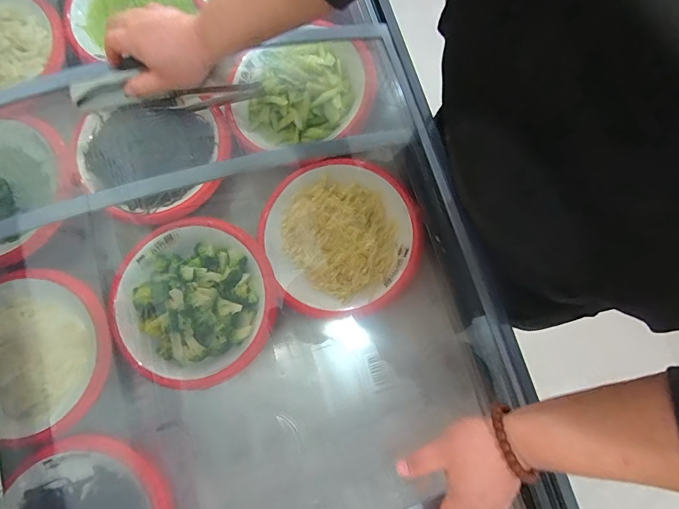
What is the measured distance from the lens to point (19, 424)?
0.655 meters

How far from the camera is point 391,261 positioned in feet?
2.294

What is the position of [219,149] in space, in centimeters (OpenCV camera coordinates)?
(-22.9, -20.1, 74.3)

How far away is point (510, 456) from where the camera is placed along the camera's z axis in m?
0.373

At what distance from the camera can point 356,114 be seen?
70.8cm

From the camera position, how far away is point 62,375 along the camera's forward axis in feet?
2.248

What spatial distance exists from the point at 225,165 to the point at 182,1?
59.0 cm

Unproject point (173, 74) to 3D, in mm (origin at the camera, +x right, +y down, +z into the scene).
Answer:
(-197, -213, 461)

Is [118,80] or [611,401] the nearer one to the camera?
[611,401]

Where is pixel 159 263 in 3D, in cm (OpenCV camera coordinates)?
(-33.0, 1.7, 71.3)

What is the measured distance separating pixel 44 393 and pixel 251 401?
1.151 ft

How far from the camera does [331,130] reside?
73.8 centimetres

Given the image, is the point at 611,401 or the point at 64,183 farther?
the point at 64,183

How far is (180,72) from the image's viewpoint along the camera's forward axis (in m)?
0.459

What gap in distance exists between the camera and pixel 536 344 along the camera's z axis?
72.7 centimetres

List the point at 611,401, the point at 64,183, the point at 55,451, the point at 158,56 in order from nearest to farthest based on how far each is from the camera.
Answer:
1. the point at 611,401
2. the point at 158,56
3. the point at 55,451
4. the point at 64,183

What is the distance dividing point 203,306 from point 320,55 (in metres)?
0.515

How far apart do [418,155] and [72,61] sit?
0.725 m

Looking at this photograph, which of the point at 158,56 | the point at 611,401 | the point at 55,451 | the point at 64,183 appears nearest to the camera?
the point at 611,401

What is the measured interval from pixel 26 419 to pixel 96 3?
80.8 cm

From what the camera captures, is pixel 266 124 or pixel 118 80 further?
pixel 266 124

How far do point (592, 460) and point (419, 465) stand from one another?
0.512 ft

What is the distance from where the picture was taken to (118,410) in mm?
704
